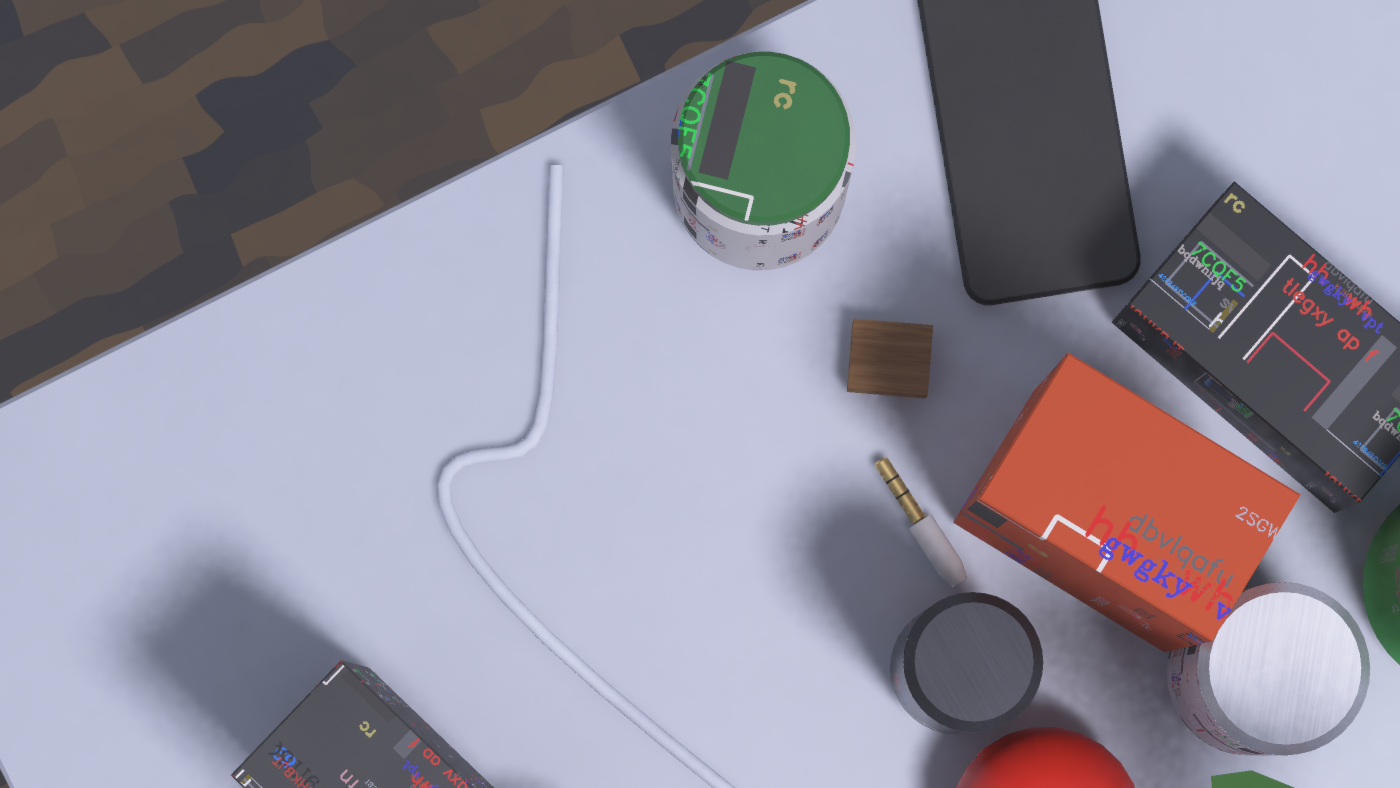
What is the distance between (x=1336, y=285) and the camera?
1.77m

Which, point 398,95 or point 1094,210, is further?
point 398,95

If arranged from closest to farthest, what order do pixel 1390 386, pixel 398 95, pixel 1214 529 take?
pixel 1214 529 → pixel 1390 386 → pixel 398 95

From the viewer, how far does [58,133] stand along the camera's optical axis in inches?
105.39

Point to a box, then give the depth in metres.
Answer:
(1126, 508), 1.657 metres

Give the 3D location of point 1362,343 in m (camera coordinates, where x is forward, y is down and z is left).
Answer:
(1.766, -0.020, -0.261)

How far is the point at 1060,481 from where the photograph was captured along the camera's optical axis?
5.440 ft

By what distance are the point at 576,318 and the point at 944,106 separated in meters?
0.17

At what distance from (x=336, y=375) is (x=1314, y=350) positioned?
15.68 inches

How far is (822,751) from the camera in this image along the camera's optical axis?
5.989 feet

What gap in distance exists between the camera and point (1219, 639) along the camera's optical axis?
67.20 inches

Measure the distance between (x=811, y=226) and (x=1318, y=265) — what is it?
205 mm

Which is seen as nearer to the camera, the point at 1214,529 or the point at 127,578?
the point at 1214,529

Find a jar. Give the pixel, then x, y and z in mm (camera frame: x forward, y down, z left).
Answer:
(761, 159), at (1694, -89, -23)

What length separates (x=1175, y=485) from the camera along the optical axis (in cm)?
165.8

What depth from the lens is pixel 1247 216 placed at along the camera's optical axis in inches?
69.67

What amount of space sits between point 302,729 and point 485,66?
1.05 meters

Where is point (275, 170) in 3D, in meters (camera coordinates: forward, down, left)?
(2.675, -0.133, 0.254)

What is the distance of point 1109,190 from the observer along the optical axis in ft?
6.02
